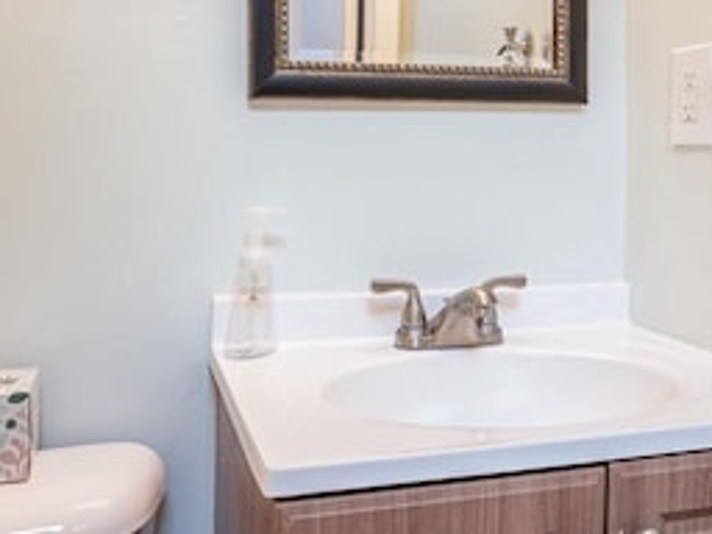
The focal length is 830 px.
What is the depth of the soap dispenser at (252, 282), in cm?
112.3
